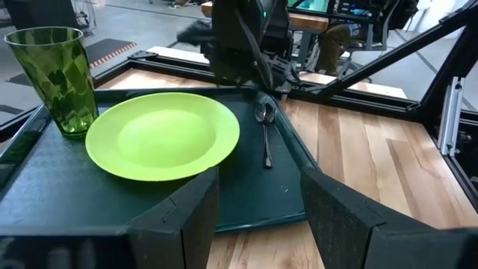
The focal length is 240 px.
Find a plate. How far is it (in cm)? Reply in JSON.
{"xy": [165, 134], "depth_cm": 42.1}
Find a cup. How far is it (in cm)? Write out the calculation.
Location: (48, 49)
Endpoints: (36, 91), (86, 60)
Size in pixels = √((86 - 36)² + (91 - 60)²) = 59 px
Actual size ≈ 8.1 cm
Depth = focal length · actual size / size in pixels = 240 · 8.1 / 59 = 32.9 cm
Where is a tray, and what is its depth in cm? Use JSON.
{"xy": [60, 193], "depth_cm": 31.5}
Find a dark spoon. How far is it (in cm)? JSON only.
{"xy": [264, 110], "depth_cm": 50.7}
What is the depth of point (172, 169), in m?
0.35
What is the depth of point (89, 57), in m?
2.82
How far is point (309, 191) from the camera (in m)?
0.10
